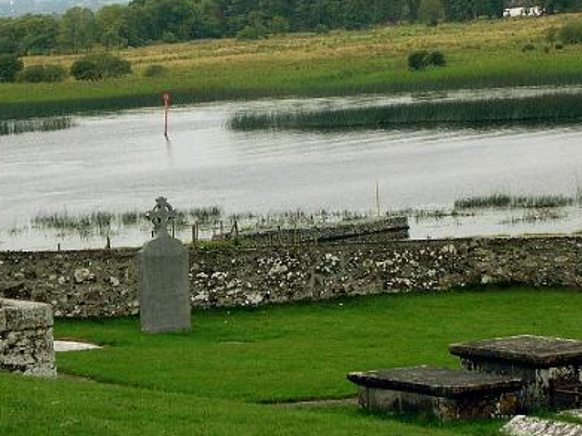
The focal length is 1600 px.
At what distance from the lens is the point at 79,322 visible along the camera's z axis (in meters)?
27.5

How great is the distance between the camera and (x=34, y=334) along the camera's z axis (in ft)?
64.1

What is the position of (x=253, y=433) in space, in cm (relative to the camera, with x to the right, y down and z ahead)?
(-36, 210, 1562)

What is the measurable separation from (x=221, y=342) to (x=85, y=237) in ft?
107

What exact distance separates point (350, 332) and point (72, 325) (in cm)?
490

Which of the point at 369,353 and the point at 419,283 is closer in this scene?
the point at 369,353

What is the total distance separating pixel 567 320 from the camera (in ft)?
84.7

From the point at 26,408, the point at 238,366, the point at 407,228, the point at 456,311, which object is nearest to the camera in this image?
the point at 26,408

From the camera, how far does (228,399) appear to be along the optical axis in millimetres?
19116

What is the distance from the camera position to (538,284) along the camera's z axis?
29.5 metres

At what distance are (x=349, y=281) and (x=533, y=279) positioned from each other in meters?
3.46

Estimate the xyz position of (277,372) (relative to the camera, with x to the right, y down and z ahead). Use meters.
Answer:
(-0.18, 2.04, 21.19)

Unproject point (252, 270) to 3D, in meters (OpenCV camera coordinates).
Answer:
(-0.69, 0.93, 28.62)

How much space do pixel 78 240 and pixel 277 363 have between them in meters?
34.8

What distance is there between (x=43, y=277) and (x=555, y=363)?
1183 centimetres

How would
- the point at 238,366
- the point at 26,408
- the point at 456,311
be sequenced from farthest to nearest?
1. the point at 456,311
2. the point at 238,366
3. the point at 26,408

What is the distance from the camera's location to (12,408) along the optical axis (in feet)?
51.0

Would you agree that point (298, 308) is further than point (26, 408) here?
Yes

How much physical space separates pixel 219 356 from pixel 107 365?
183 cm

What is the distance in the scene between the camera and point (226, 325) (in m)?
26.9

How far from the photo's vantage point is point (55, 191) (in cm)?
7930

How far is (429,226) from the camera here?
5324 cm

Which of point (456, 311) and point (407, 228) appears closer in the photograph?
point (456, 311)
